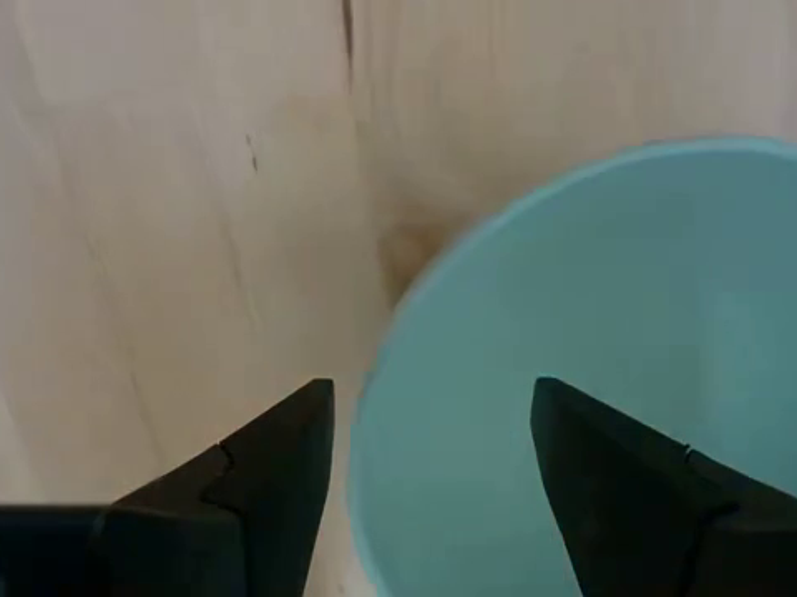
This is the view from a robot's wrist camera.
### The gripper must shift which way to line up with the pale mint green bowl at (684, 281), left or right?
Right.

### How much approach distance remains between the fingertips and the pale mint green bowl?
6.3 cm.

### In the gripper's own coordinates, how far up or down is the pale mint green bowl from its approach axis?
0.5 cm up.

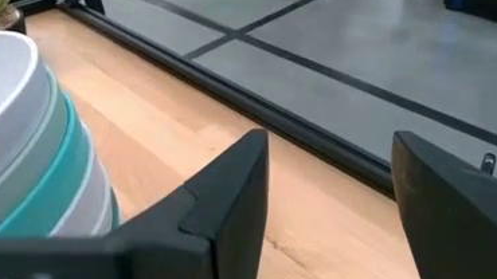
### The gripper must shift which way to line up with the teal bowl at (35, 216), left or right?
Left.

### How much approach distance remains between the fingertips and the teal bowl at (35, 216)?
4.9 cm.

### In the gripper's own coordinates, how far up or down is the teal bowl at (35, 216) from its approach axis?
5.7 cm down.

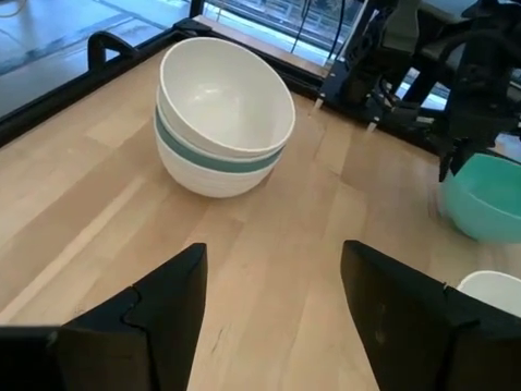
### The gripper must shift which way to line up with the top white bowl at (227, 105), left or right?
Left.

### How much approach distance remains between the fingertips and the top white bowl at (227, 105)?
34.0 cm.

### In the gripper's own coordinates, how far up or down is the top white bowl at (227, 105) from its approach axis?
1.7 cm up.

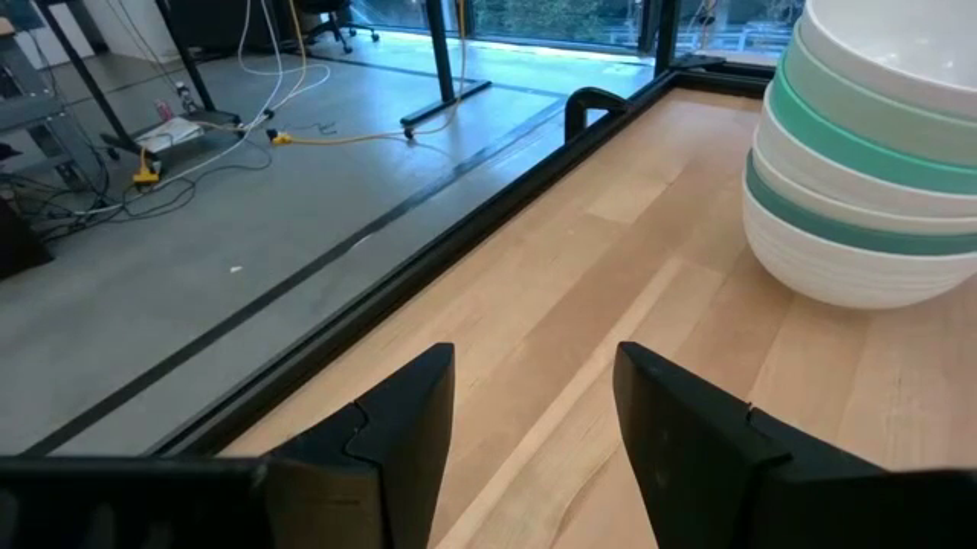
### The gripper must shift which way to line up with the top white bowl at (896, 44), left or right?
Right.

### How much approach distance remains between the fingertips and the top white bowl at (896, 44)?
22.7 cm.

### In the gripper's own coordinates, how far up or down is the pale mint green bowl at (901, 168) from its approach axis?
2.3 cm up.

